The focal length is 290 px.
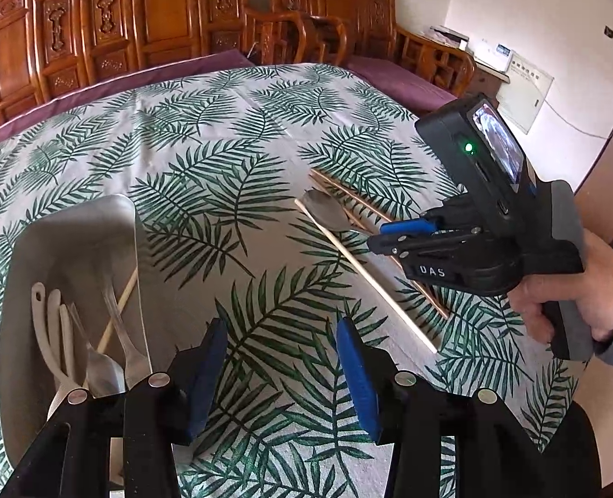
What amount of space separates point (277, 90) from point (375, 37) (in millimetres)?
1157

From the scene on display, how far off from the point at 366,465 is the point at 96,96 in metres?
1.121

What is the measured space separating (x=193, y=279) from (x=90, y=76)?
1163mm

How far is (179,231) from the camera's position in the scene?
0.244m

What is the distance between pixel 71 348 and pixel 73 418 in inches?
5.95

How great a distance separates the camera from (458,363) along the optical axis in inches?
8.05

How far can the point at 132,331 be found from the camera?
179mm

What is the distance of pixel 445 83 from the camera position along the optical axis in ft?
3.484

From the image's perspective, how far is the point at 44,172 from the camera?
0.887 feet

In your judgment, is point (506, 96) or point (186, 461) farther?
point (506, 96)

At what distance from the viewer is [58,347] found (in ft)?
0.481

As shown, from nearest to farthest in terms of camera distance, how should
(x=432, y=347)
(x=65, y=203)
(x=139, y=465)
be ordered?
(x=139, y=465) < (x=432, y=347) < (x=65, y=203)

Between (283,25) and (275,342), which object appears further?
(283,25)

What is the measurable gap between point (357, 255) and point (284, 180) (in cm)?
11.9

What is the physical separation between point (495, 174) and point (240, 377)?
0.195m

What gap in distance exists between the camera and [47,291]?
17.4 cm

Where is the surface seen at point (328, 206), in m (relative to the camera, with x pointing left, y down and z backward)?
(-0.022, -0.043, -0.285)

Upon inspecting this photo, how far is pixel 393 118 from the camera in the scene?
0.470 meters

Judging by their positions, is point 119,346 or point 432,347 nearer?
point 119,346

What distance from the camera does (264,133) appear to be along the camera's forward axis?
0.366 meters

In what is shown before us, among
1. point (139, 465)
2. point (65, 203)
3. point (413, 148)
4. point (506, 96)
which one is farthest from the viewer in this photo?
point (506, 96)

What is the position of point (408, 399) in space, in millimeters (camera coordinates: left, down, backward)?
(-30, 42, -70)

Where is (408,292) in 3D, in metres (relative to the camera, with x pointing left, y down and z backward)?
(-0.091, 0.038, -0.242)
